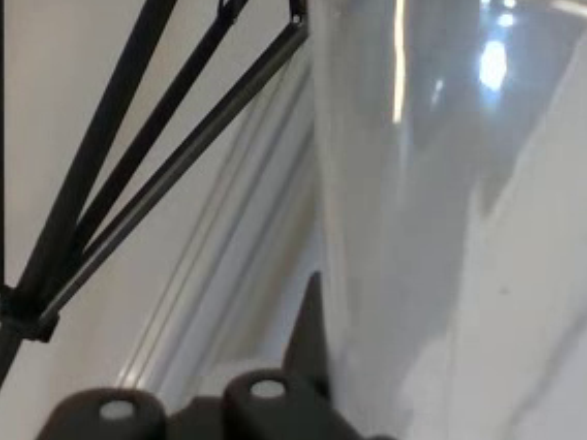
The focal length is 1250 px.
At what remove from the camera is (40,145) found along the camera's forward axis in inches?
83.39

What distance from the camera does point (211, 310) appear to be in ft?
3.81

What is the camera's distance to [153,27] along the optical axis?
917mm

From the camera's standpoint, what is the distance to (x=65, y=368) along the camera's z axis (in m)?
1.59

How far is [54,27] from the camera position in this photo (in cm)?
225.7

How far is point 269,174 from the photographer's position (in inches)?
45.08

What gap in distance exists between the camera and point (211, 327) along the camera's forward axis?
1.16 metres

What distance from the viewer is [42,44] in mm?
2289

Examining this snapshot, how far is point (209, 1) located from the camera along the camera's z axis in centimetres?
157.2
